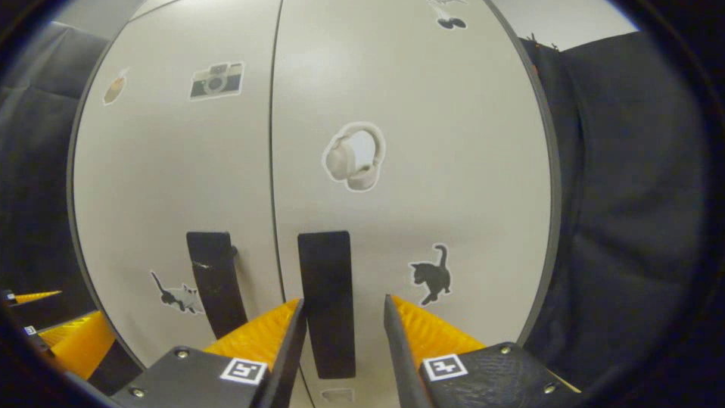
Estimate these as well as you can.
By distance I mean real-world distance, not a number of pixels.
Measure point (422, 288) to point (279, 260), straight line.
Close to 10.8 centimeters.
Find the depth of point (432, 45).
Its depth is about 16.3 centimeters.
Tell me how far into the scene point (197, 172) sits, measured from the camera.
Roughly 14.4 centimeters.
